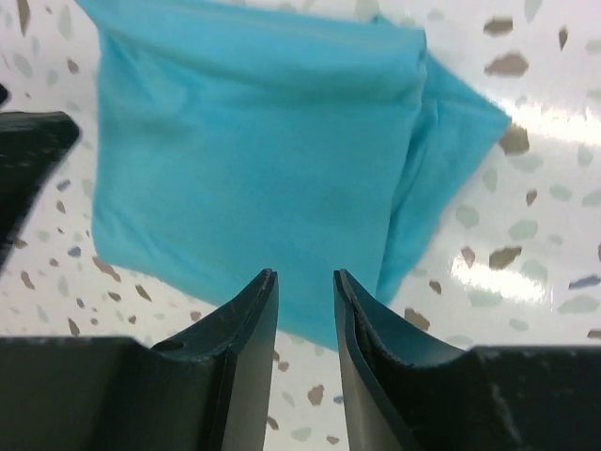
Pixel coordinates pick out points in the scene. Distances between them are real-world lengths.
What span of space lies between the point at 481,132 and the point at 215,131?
151mm

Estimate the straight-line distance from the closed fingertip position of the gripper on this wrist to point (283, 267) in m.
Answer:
0.094

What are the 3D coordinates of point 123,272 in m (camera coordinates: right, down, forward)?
(-0.155, 0.035, 0.308)

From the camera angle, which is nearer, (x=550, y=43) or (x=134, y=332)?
(x=550, y=43)

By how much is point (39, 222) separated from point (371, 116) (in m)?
0.300

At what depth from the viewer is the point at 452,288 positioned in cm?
23.6

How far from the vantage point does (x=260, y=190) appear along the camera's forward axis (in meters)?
0.231

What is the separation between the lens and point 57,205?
0.309 metres

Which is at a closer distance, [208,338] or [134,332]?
[208,338]

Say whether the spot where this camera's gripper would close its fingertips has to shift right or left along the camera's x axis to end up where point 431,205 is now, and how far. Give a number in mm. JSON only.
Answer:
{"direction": "right", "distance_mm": 72}

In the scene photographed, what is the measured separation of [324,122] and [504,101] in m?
0.100

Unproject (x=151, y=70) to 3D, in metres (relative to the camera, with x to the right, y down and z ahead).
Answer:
(-0.094, -0.096, 0.220)

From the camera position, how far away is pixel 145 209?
25.5 cm

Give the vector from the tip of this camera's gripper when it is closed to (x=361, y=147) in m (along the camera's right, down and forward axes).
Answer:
(0.031, -0.064, 0.055)

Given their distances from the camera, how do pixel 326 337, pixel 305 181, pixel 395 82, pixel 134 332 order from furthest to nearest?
1. pixel 134 332
2. pixel 326 337
3. pixel 305 181
4. pixel 395 82

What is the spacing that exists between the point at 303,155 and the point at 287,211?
0.037 metres

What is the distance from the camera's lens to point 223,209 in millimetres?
241

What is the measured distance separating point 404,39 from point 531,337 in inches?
7.59

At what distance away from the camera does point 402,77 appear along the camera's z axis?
17.0 cm

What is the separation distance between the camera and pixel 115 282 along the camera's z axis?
31.4 cm

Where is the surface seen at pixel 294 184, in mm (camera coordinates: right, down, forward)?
(-8, -28, 224)

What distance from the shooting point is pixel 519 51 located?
0.634 ft

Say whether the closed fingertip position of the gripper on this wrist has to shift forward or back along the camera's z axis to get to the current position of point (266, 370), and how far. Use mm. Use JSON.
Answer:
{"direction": "back", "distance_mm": 36}

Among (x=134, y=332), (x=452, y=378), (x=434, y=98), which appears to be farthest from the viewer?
(x=134, y=332)

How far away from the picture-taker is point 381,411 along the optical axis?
0.058 metres

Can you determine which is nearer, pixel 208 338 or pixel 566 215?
pixel 208 338

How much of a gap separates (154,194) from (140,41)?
0.305 feet
